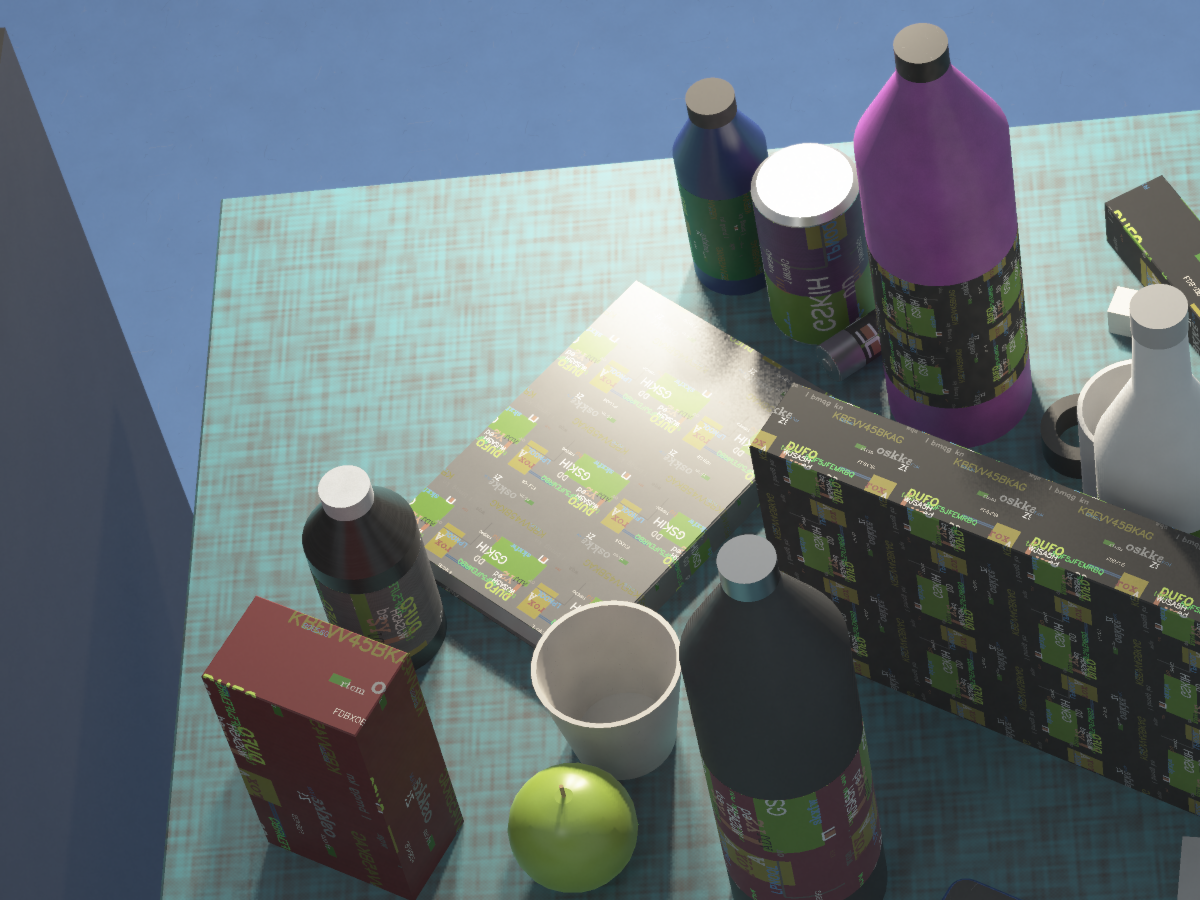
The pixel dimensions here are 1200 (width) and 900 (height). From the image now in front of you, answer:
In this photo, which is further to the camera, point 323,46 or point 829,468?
point 323,46

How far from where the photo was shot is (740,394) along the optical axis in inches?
92.07

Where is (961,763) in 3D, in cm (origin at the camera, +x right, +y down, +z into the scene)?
(20.5, 17.8, 218.8)

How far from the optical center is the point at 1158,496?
2.051m

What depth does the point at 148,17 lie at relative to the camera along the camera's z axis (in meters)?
3.891

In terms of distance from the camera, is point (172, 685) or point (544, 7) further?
point (544, 7)

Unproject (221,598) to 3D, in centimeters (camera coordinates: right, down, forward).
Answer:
(-22.9, 9.0, 233.4)

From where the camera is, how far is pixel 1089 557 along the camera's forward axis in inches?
79.70

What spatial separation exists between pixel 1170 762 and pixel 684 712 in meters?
0.291

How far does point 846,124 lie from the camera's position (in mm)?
3669

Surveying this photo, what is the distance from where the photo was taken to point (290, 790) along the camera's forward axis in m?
2.147

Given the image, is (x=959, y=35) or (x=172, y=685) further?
(x=959, y=35)

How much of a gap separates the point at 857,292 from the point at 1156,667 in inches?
15.68

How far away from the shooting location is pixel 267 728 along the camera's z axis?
2.096 m

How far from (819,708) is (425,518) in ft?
1.411

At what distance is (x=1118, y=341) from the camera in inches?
92.67

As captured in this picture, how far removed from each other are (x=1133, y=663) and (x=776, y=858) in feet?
0.713
